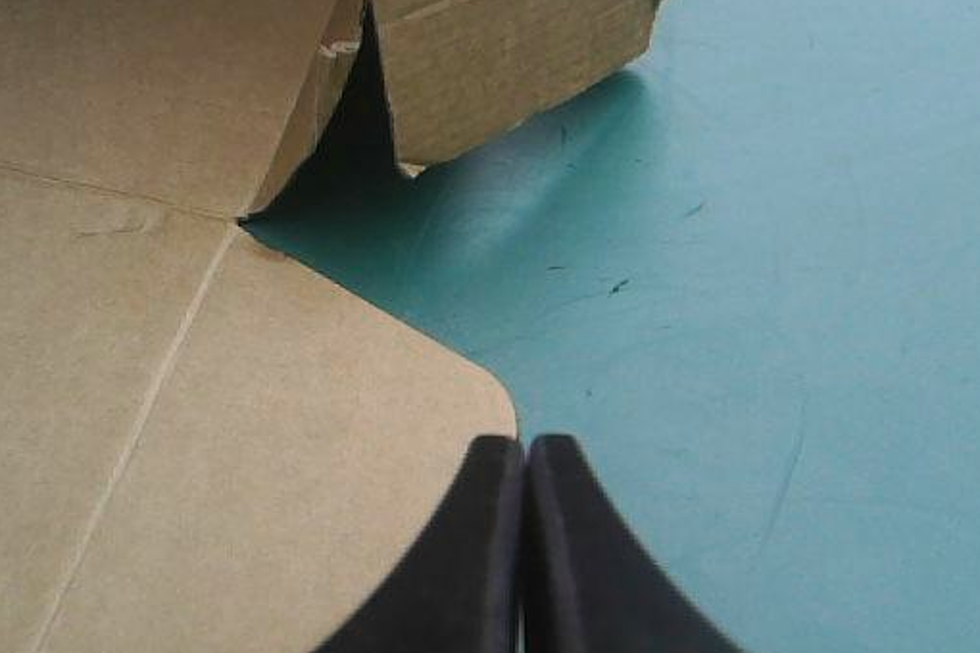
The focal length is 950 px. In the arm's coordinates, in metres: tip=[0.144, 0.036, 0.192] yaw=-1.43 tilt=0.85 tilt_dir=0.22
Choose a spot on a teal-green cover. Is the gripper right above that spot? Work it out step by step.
Teal-green cover: pixel (861, 319)
Going straight down, the gripper lands at: (553, 616)
Offset right in the picture ≈ 0.082 m
Offset up in the picture ≈ 0.075 m
Picture right, in the arm's axes = (cos(yaw), sin(yaw)) = (cos(-1.43), sin(-1.43)) = (0.140, -0.990)
Picture up, in the arm's axes = (-sin(yaw), cos(yaw)) = (0.990, 0.140)
Move = offset right · picture right + offset up · picture up = 0.082 · (0.140, -0.990) + 0.075 · (0.990, 0.140) = (0.086, -0.071) m
Target = tip + move = (0.144, 0.036) + (0.086, -0.071) = (0.230, -0.035) m
Distance to move = √(0.086² + (-0.071)²) = 0.112 m
Lined up (within 0.02 m)? 0.112 ≥ 0.02, so no
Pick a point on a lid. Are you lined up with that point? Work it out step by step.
Lid: pixel (191, 473)
Going straight down, the gripper lands at: (553, 616)
Offset right in the picture ≈ -0.092 m
Offset up in the picture ≈ 0.032 m
Picture right, in the arm's axes = (cos(yaw), sin(yaw)) = (cos(-1.43), sin(-1.43)) = (0.140, -0.990)
Picture up, in the arm's axes = (-sin(yaw), cos(yaw)) = (0.990, 0.140)
Move = offset right · picture right + offset up · picture up = -0.092 · (0.140, -0.990) + 0.032 · (0.990, 0.140) = (0.019, 0.096) m
Target = tip + move = (0.144, 0.036) + (0.019, 0.096) = (0.163, 0.132) m
Distance to move = √(0.019² + 0.096²) = 0.098 m
Lined up (within 0.02 m)? 0.098 ≥ 0.02, so no
